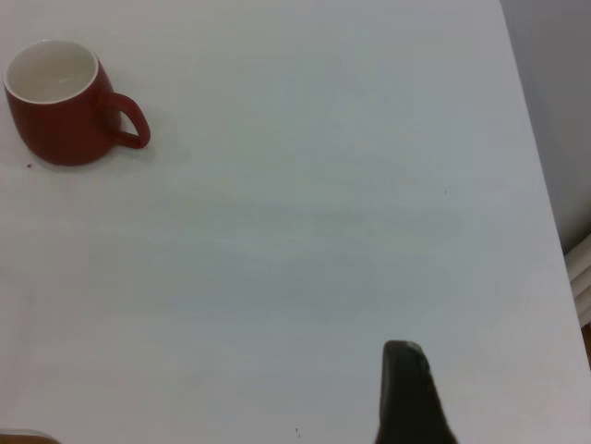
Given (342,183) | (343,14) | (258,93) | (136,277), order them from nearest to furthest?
(136,277)
(342,183)
(258,93)
(343,14)

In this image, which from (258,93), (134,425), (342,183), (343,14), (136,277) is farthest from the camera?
(343,14)

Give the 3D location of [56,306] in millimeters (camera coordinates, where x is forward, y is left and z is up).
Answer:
(477, 197, -67)

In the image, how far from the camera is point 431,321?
1.616ft

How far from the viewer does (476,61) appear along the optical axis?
0.658 meters

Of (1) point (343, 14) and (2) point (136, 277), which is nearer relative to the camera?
(2) point (136, 277)

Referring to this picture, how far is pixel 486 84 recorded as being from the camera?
2.100 feet

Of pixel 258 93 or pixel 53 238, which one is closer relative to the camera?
pixel 53 238

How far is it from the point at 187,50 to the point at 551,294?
454 mm

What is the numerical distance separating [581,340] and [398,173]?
0.224 m

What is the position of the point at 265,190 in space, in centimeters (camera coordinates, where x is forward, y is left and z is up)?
(55.0, 2.4, 3.6)

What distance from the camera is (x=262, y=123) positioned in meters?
0.591

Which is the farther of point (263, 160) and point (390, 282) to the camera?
point (263, 160)

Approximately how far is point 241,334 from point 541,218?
12.35 inches

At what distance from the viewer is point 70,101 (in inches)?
18.73

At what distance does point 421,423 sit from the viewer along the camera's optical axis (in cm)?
9.0

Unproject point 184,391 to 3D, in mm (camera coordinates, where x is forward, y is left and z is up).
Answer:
(448, 84, -131)

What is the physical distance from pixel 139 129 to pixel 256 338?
22.1cm

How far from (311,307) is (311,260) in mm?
46

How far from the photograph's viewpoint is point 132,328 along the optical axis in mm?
472

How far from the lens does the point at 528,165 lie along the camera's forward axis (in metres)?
0.586

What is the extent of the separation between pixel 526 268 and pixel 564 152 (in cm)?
54.2

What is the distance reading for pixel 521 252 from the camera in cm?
53.3
